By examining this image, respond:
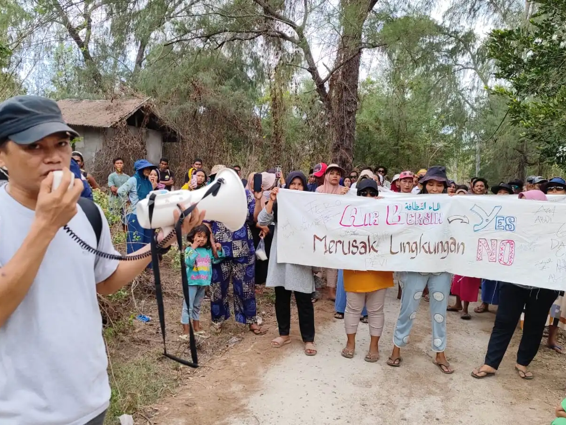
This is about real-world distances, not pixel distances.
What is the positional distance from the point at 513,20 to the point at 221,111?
8.40m

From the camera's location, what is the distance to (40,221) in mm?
1142

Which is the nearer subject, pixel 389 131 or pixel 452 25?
pixel 452 25

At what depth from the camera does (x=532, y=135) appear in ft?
17.0

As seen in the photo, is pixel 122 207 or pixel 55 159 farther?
pixel 122 207

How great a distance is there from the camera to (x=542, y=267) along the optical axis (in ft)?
13.2

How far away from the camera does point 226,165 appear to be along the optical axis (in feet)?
40.6

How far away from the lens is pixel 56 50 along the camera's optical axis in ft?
27.4

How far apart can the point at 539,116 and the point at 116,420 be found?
199 inches

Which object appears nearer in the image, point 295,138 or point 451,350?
point 451,350

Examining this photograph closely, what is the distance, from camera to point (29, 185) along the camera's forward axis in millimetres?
1261

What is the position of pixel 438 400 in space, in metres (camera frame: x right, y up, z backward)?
(1.28, -1.55, -3.65)

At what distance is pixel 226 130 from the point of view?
46.2ft

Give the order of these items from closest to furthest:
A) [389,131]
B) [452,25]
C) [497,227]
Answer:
[497,227], [452,25], [389,131]

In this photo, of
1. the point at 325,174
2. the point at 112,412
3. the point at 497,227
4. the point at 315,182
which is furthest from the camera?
the point at 315,182

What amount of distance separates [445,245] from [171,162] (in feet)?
41.7

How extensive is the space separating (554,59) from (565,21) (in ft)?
1.29

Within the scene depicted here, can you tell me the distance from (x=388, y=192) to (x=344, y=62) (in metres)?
3.61

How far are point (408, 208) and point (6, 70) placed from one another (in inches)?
180

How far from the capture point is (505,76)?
5.50m

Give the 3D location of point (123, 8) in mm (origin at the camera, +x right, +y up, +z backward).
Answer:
(-2815, 3593, -7571)

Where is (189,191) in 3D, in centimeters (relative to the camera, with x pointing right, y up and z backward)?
(-40, 9, -183)

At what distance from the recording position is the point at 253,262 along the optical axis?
5053 mm
